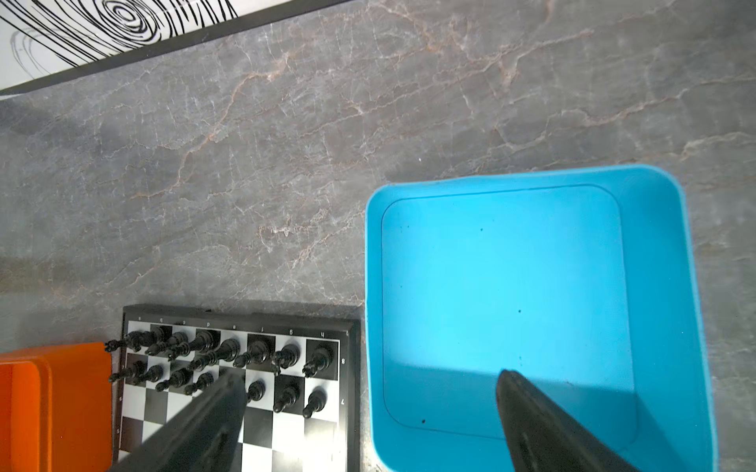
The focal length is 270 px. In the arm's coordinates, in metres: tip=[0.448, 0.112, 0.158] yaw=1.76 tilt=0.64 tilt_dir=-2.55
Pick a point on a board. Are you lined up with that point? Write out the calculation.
Board: pixel (287, 441)
Where the gripper would land, going straight down: (413, 315)
Offset right in the picture ≈ -0.114 m
Offset up in the picture ≈ -0.106 m
Picture right, in the arm's axes = (cos(yaw), sin(yaw)) = (cos(1.76), sin(1.76)) = (-0.188, 0.982)
Picture up, in the arm's axes = (-sin(yaw), cos(yaw)) = (-0.982, -0.188)
Move = offset right · picture right + offset up · picture up = -0.114 · (-0.188, 0.982) + (-0.106) · (-0.982, -0.188) = (0.126, -0.092) m
Goal = tip + move = (0.448, 0.112) + (0.126, -0.092) = (0.574, 0.020) m
Distance to move = √(0.126² + (-0.092)²) = 0.156 m
Lined up (within 0.02 m)? 0.156 ≥ 0.02, so no
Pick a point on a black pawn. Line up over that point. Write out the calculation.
Black pawn: pixel (316, 400)
Where the gripper would land, going straight down: (413, 315)
Offset right in the picture ≈ -0.082 m
Offset up in the picture ≈ -0.067 m
Picture right, in the arm's axes = (cos(yaw), sin(yaw)) = (cos(1.76), sin(1.76)) = (-0.188, 0.982)
Picture up, in the arm's axes = (-sin(yaw), cos(yaw)) = (-0.982, -0.188)
Move = offset right · picture right + offset up · picture up = -0.082 · (-0.188, 0.982) + (-0.067) · (-0.982, -0.188) = (0.081, -0.068) m
Goal = tip + move = (0.448, 0.112) + (0.081, -0.068) = (0.529, 0.044) m
Distance to move = √(0.081² + (-0.068)²) = 0.106 m
Lined up already (within 0.02 m)? 0.106 ≥ 0.02, so no
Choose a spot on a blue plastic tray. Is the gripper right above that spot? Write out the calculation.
Blue plastic tray: pixel (529, 272)
Where the gripper would land, going straight down: (413, 315)
Offset right in the picture ≈ 0.092 m
Offset up in the picture ≈ 0.035 m
Picture right, in the arm's axes = (cos(yaw), sin(yaw)) = (cos(1.76), sin(1.76)) = (-0.188, 0.982)
Picture up, in the arm's axes = (-sin(yaw), cos(yaw)) = (-0.982, -0.188)
Move = offset right · picture right + offset up · picture up = 0.092 · (-0.188, 0.982) + 0.035 · (-0.982, -0.188) = (-0.052, 0.084) m
Goal = tip + move = (0.448, 0.112) + (-0.052, 0.084) = (0.396, 0.196) m
Distance to move = √((-0.052)² + 0.084²) = 0.099 m
Lined up (within 0.02 m)? 0.099 ≥ 0.02, so no
